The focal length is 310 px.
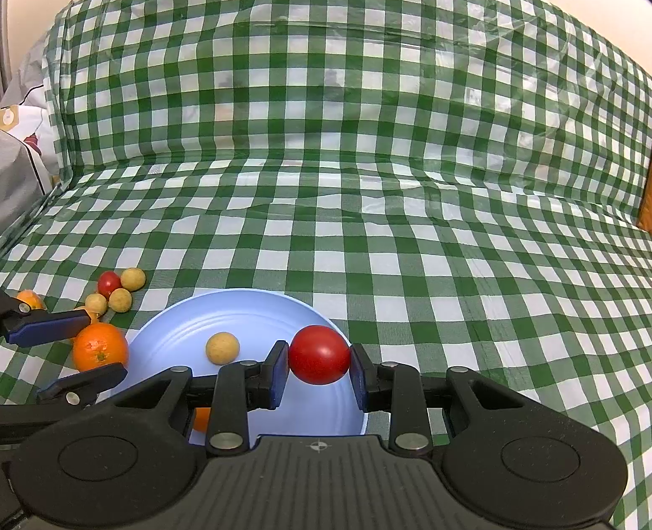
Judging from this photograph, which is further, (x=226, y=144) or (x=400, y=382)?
(x=226, y=144)

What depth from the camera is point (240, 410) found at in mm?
68

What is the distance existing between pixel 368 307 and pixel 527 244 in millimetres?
295

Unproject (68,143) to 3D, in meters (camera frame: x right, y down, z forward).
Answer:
(-0.520, -0.253, 0.440)

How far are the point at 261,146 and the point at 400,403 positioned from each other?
0.532 m

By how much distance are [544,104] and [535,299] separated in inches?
16.69

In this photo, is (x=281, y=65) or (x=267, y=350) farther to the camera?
(x=281, y=65)

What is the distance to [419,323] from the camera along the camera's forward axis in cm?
30.2

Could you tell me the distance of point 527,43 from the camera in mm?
398

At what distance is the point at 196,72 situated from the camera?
0.434 m

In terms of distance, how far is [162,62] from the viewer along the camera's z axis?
411 mm

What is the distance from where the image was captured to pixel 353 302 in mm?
316

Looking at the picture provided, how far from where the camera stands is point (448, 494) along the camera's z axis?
0.040 m

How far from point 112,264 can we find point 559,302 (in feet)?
1.880

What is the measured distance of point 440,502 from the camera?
38 mm

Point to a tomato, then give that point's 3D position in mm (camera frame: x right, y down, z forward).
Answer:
(319, 355), at (-3, 40, 135)

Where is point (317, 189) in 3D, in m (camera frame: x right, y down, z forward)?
(-0.012, -0.112, 0.458)

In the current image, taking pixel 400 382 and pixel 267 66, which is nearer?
pixel 400 382
